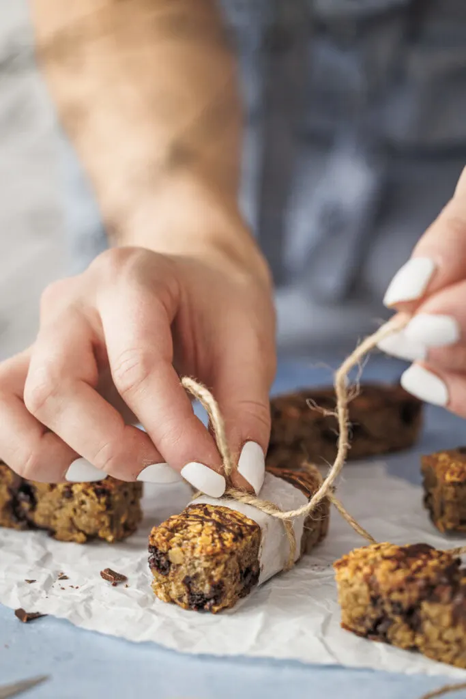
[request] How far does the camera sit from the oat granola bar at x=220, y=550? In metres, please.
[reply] 0.427 metres
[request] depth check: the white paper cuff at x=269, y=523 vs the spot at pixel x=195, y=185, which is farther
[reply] the spot at pixel x=195, y=185
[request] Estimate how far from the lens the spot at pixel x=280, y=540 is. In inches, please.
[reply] 17.9 inches
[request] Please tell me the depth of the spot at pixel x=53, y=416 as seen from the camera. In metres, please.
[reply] 0.460 metres
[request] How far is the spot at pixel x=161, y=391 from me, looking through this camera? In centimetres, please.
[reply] 45.3 centimetres
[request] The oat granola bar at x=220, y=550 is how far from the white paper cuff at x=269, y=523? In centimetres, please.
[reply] 2.8 centimetres
